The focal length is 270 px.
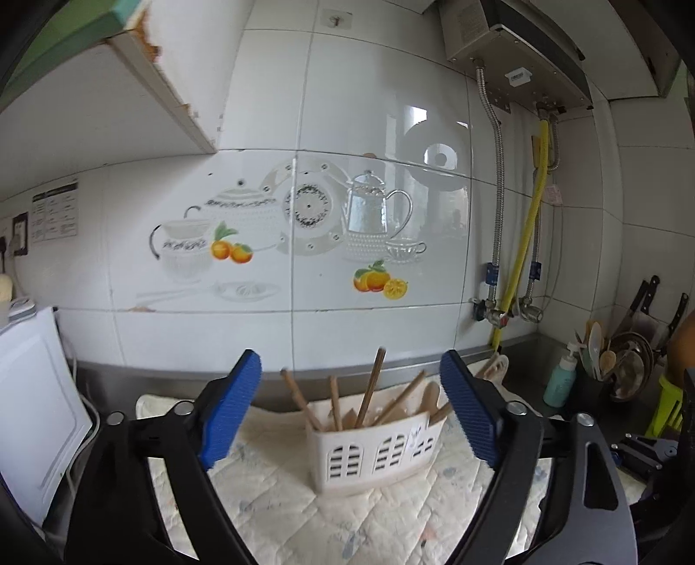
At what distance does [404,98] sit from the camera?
392 mm

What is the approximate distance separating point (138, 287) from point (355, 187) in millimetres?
391

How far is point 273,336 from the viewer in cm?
41.6

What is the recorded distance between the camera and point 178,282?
1.160 ft

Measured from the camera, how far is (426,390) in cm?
36.8

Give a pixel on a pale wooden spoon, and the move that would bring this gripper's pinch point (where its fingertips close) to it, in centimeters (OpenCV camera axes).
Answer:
(431, 398), offset (12.1, 14.0, 23.1)

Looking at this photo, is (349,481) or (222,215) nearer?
(349,481)

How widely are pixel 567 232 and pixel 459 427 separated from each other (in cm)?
54.9

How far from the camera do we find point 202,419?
70mm

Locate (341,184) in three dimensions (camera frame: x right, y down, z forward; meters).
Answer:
(-0.014, -0.150, 0.397)

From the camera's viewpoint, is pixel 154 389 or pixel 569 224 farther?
pixel 569 224

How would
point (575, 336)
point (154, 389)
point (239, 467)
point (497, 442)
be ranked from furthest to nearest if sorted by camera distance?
point (575, 336)
point (154, 389)
point (239, 467)
point (497, 442)

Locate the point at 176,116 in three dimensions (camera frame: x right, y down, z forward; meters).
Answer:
(-0.166, -0.157, 0.179)

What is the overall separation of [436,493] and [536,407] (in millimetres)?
356

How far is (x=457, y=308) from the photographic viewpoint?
20.12 inches

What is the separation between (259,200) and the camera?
0.366m

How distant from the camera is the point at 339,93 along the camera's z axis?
0.361m

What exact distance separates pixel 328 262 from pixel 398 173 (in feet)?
0.620
